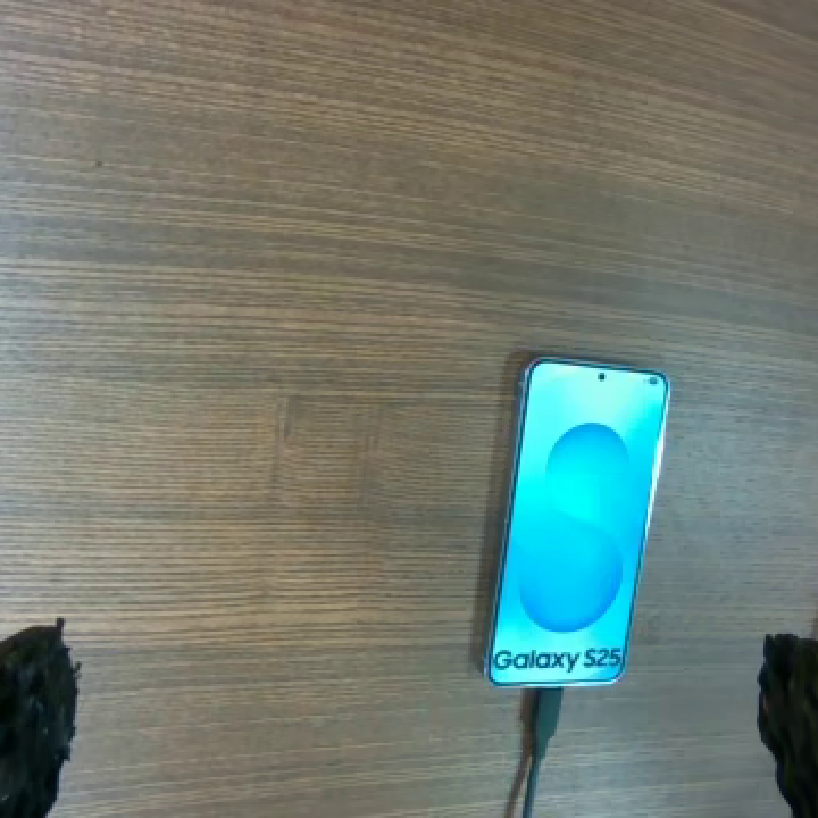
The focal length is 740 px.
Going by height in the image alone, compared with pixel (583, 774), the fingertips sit higher.
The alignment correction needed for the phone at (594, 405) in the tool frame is 7.1 cm right and 6.6 cm down.
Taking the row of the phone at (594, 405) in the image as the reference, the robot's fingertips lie below it.
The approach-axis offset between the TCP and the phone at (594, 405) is 21.7 cm.
